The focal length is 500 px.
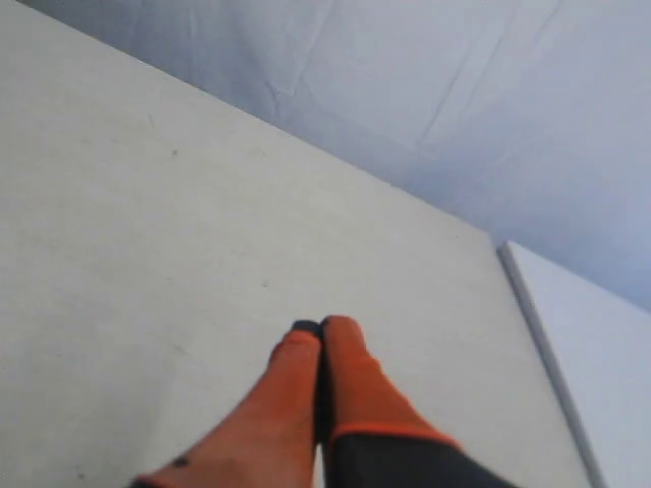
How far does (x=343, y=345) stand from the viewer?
10.0cm

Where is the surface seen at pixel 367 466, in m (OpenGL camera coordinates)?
(0.006, -0.029, -0.063)

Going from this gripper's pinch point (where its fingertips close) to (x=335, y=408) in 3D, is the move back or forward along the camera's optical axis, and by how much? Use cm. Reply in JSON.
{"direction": "back", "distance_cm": 4.0}

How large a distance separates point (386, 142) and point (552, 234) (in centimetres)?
31.1

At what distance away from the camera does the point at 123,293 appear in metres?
0.328

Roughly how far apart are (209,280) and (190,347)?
0.207ft

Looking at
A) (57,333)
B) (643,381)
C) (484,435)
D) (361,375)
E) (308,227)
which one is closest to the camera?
(361,375)

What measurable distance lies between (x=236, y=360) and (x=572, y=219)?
651 mm

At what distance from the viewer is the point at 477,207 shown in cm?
79.4

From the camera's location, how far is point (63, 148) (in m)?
0.409

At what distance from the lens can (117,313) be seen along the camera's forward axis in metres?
0.314

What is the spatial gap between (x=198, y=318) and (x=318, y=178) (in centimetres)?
27.5

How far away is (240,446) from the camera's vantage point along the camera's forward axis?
0.068m

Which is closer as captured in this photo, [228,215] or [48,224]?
[48,224]

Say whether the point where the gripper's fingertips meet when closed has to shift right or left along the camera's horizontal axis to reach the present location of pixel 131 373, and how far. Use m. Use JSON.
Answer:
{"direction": "left", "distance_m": 0.107}

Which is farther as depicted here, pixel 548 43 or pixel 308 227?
pixel 548 43

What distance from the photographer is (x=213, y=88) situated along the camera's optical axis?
28.83 inches

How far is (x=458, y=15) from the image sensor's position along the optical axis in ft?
2.146

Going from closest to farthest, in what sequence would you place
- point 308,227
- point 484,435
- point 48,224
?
1. point 48,224
2. point 484,435
3. point 308,227

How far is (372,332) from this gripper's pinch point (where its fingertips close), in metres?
0.302

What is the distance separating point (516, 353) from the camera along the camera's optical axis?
1.641ft

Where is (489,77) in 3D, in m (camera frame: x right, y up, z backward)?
(0.232, 0.211, -0.690)

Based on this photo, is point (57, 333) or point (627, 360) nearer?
point (57, 333)

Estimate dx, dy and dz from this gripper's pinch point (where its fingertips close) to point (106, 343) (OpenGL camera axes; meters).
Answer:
(-0.125, -0.033, -0.176)

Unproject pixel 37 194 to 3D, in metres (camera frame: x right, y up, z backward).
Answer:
(-0.199, 0.026, -0.357)

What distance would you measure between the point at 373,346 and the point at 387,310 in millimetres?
52

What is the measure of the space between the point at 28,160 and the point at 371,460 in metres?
0.396
